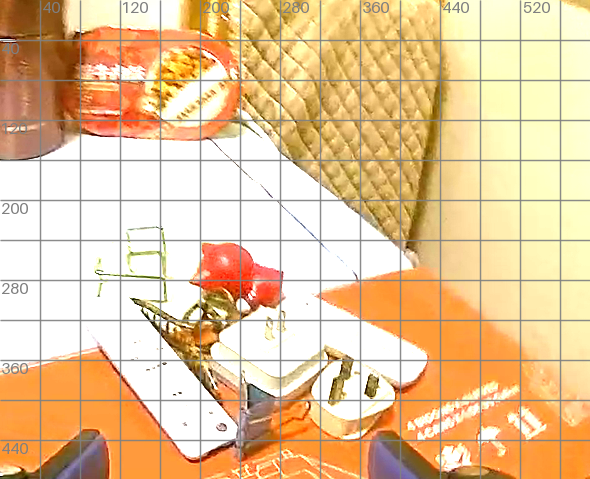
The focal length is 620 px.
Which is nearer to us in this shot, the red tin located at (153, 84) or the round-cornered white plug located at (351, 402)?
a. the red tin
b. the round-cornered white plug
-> b.
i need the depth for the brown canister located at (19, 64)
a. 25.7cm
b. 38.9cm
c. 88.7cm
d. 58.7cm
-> d.
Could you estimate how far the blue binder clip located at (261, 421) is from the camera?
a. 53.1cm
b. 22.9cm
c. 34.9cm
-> c.
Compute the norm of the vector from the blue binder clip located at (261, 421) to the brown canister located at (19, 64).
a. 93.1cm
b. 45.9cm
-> b.
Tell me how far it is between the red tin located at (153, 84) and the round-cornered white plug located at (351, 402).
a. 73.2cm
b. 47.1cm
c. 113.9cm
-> b.
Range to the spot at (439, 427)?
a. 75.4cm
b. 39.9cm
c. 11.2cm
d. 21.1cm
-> b.
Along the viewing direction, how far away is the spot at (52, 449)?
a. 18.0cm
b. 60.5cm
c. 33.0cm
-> c.
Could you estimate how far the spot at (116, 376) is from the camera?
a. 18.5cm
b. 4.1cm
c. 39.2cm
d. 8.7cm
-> c.
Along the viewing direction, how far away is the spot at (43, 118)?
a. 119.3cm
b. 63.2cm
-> b.
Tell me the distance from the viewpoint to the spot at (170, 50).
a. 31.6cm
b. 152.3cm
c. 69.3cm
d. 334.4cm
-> c.
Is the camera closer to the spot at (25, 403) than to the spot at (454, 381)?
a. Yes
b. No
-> a.
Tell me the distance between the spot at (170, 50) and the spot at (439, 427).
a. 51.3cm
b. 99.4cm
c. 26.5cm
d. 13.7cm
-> a.
